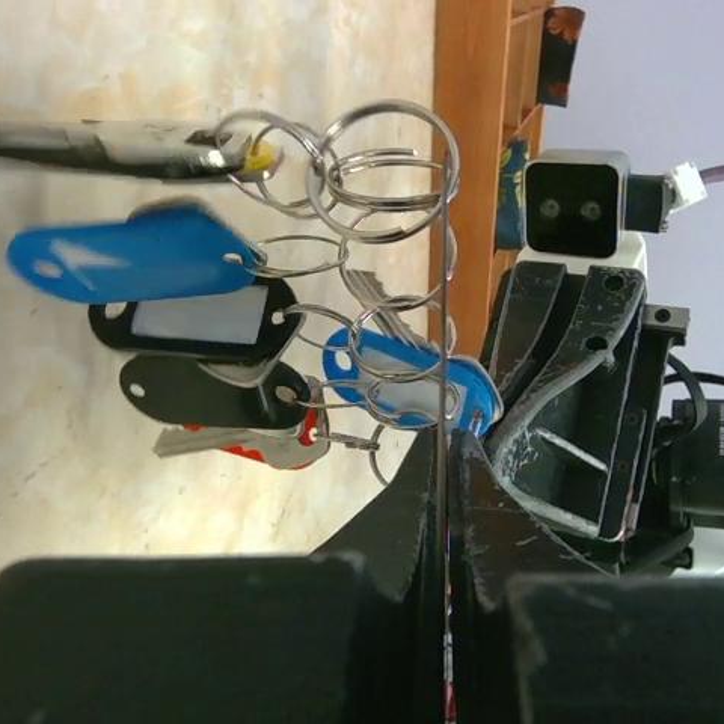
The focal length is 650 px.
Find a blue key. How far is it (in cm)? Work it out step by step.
Location: (147, 257)
Edges: (128, 220), (135, 300)
Span in the image = √((135 - 128)² + (300 - 220)²) = 80 px
Real span ≈ 1.7 cm
Depth = focal length × real span / span in the image = 650 × 1.7 / 80 = 13.8 cm
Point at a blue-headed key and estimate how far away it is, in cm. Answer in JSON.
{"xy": [475, 406], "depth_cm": 16.7}
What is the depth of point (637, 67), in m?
0.762
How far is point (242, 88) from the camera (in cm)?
22.6
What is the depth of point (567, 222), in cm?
28.5
